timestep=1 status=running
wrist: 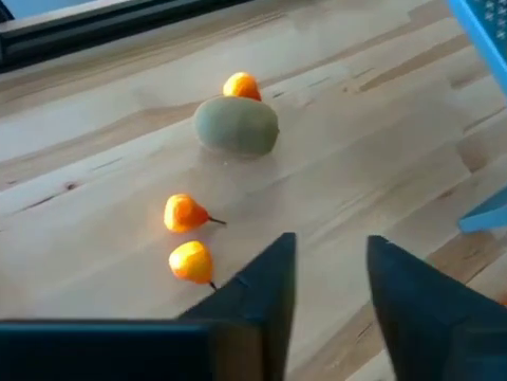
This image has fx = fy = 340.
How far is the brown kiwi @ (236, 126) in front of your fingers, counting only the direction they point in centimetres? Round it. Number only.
18
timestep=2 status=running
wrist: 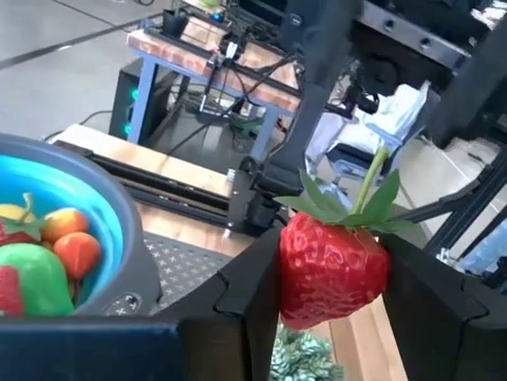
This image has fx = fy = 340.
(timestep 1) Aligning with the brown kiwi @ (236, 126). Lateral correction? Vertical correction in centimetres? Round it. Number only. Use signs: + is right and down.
-6, -1
